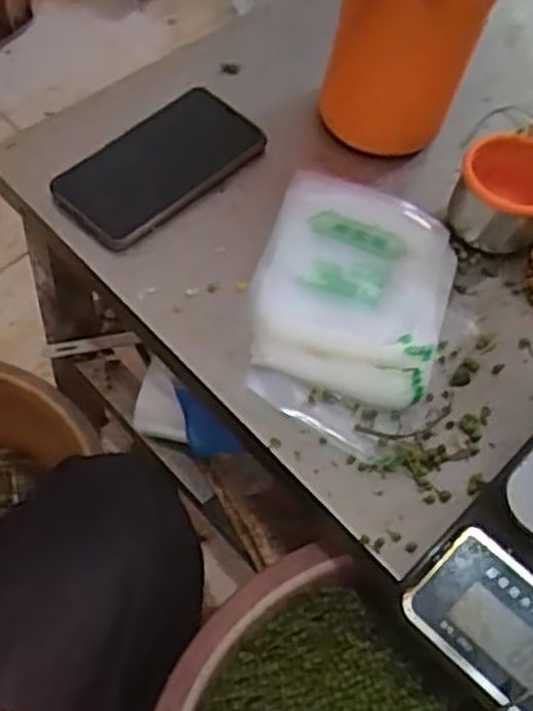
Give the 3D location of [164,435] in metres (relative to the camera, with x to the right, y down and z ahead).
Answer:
(-0.090, 0.071, 0.694)

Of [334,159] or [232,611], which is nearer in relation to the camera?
[232,611]

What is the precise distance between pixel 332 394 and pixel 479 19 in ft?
0.876

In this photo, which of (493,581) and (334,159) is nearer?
(493,581)

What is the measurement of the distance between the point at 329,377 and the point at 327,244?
0.103 meters

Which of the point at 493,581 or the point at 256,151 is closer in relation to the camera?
the point at 493,581

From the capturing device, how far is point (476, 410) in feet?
1.694

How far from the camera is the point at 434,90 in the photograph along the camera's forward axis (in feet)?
1.946

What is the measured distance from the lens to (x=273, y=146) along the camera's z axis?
623 millimetres

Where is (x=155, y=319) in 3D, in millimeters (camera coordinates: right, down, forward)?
(-74, -23, 523)

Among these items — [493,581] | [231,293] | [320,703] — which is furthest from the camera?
[231,293]

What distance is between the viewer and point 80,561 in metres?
0.437

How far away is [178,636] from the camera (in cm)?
48.5

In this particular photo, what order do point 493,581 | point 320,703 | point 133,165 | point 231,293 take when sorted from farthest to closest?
point 133,165 > point 231,293 > point 320,703 > point 493,581

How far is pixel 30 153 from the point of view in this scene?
0.576 m

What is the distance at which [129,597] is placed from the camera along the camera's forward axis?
0.435 meters

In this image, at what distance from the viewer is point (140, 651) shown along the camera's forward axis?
45.2cm

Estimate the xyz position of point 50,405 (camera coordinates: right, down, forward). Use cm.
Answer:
(-24.3, 5.6, 87.7)

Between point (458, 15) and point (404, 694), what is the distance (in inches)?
16.82

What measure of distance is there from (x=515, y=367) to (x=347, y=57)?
23.8cm

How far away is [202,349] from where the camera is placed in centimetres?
51.5

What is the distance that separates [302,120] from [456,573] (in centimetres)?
37.5

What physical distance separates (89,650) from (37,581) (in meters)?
0.048
